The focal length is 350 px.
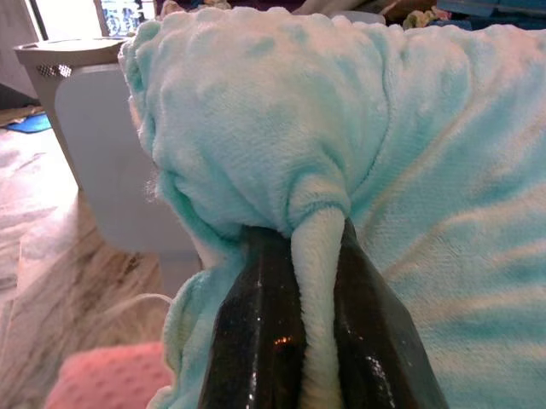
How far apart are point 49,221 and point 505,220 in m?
1.48

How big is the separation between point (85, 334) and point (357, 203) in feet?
3.15

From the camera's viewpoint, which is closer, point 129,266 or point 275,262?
point 275,262

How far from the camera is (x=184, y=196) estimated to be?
0.312ft

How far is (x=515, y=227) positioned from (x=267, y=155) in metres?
0.08

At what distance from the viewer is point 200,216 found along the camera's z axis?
0.314ft

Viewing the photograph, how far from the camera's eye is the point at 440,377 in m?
0.08

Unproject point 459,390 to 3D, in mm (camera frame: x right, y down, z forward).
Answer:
(42, 42, 78)

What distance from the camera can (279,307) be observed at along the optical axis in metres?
0.06

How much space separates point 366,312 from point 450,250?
51 mm

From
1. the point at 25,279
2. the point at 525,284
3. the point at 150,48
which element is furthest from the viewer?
the point at 25,279

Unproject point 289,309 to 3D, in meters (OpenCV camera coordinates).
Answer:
(0.002, 0.018, 0.061)

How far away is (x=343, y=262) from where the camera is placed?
6.7cm

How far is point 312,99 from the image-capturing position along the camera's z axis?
0.275 feet

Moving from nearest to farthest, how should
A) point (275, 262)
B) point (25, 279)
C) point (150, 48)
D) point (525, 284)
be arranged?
1. point (275, 262)
2. point (525, 284)
3. point (150, 48)
4. point (25, 279)

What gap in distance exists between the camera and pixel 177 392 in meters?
0.10

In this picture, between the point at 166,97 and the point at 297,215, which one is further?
the point at 166,97

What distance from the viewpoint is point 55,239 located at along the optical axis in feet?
3.87

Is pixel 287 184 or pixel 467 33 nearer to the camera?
pixel 287 184

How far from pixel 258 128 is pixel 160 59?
54 mm

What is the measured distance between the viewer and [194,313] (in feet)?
0.36

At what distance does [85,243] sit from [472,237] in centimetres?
127.1

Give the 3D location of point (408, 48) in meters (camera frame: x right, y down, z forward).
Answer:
(0.046, -0.054, 0.120)
